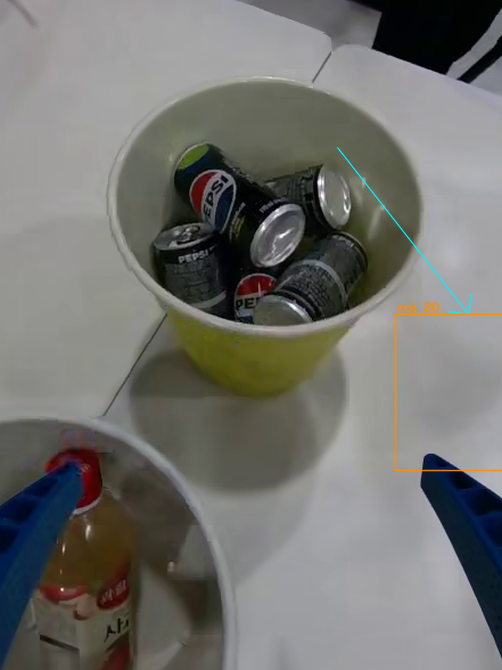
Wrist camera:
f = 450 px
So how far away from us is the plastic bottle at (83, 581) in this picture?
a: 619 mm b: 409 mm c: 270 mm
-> c
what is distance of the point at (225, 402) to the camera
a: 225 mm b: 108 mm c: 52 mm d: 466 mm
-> d
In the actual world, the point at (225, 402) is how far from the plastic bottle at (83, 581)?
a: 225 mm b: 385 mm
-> a
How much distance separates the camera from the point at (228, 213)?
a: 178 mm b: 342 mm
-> b
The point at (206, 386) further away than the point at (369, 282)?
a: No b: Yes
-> b
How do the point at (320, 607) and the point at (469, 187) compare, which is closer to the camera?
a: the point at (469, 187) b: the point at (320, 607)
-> b
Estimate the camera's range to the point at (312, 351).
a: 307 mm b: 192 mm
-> a
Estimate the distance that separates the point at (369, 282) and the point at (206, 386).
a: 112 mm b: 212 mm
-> b
